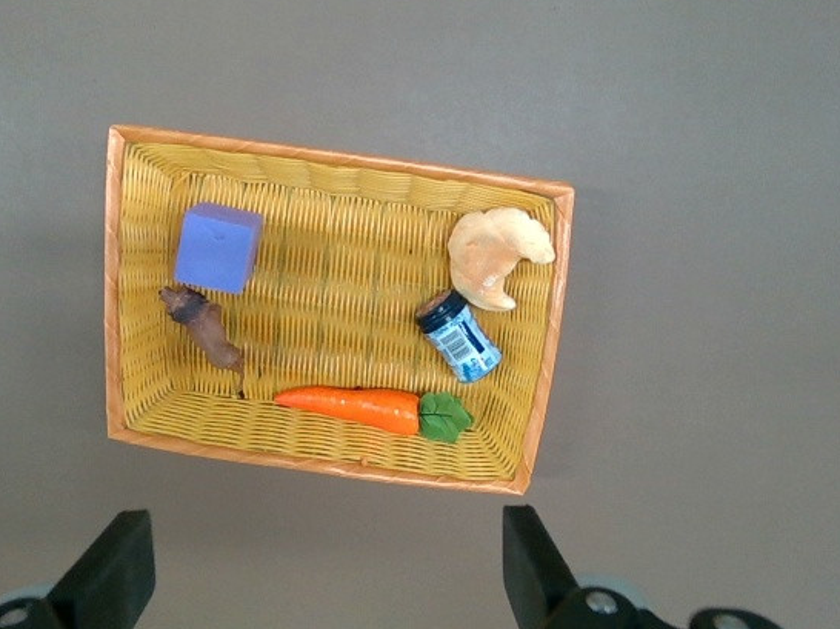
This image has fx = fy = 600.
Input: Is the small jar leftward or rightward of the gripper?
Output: Right
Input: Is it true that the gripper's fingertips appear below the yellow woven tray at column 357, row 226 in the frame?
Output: Yes
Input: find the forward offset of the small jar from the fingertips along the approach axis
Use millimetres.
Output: 376 millimetres
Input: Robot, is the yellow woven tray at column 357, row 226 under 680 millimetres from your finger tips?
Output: Yes
